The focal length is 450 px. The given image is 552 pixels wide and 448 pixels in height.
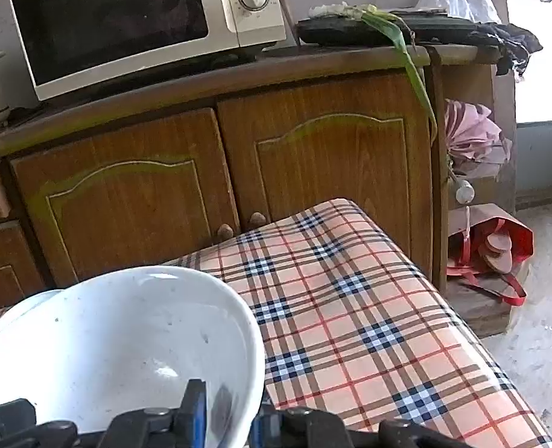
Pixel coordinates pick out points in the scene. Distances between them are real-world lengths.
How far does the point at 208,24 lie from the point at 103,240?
430 mm

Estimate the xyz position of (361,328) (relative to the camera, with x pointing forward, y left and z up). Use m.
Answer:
(0.476, -0.095, -0.112)

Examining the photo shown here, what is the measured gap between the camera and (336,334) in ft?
1.569

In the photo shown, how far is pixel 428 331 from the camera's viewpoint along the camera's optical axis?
44.8cm

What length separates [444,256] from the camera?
0.945m

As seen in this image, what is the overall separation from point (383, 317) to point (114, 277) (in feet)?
1.191

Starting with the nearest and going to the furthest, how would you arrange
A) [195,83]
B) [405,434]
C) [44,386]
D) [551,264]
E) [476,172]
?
[405,434] < [44,386] < [195,83] < [476,172] < [551,264]

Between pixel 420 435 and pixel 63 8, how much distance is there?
0.834m

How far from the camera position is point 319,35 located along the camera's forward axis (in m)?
0.844

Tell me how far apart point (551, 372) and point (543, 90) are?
3.863 ft

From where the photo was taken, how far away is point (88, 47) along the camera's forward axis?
71.1 centimetres

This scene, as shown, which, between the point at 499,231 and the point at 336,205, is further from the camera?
the point at 499,231

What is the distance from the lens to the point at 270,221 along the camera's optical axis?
812 millimetres

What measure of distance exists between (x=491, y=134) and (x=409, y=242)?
36.7 cm

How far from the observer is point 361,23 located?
2.399 feet

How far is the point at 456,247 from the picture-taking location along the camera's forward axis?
42.98 inches

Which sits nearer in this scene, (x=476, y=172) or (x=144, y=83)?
(x=144, y=83)

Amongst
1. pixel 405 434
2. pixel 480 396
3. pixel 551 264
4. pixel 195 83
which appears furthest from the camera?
pixel 551 264

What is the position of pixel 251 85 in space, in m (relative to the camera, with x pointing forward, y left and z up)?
(0.711, 0.036, 0.227)

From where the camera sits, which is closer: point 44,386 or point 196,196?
point 44,386

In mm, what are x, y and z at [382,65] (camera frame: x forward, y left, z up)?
(720, -185, 272)

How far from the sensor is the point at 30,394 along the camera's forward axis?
0.545 ft

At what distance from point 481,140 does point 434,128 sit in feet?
0.840
